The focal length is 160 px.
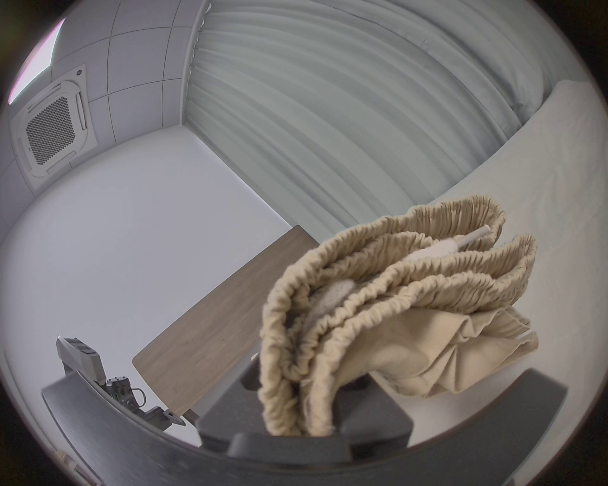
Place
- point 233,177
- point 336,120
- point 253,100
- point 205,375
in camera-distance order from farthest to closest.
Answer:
point 233,177 → point 253,100 → point 336,120 → point 205,375

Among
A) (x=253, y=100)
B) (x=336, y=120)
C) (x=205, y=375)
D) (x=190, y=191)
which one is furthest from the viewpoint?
(x=190, y=191)

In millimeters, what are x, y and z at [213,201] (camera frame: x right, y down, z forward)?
(-746, -347, 1243)

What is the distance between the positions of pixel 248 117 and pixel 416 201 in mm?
1327

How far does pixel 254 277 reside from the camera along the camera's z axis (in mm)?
1031

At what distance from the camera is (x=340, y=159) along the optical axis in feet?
2.918

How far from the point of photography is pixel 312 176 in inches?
42.41

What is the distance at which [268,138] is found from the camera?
108.3 centimetres

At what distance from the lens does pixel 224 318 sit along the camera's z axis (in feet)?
2.727

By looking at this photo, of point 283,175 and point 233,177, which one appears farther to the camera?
point 233,177

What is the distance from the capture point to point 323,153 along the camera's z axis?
942 millimetres

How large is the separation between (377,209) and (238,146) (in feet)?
4.118

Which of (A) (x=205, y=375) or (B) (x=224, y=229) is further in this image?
(B) (x=224, y=229)

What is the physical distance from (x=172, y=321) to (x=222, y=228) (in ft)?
2.366

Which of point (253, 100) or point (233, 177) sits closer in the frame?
point (253, 100)

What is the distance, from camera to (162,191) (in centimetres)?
107.9

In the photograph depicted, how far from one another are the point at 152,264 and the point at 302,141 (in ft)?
4.150

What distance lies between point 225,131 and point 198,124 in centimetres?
55.1

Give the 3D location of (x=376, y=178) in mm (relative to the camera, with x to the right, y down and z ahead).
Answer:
(417, -368, 852)

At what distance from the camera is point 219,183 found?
1.352 metres

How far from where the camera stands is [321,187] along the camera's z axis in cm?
109.4

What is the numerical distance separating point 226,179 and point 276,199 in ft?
1.802

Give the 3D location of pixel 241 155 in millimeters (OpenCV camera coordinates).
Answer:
(-542, -775, 1294)
